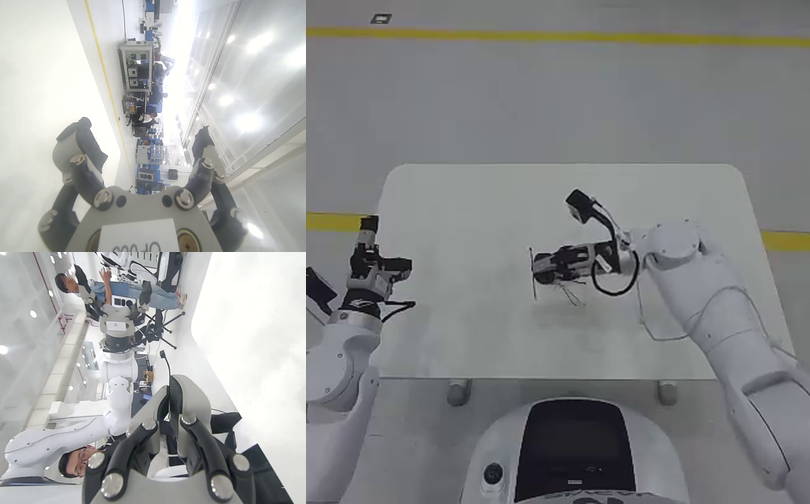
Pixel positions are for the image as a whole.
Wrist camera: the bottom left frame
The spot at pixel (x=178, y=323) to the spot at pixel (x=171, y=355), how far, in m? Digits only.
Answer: 0.68
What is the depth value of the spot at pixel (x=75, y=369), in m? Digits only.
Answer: 5.32
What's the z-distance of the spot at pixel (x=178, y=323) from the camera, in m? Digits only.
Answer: 2.67
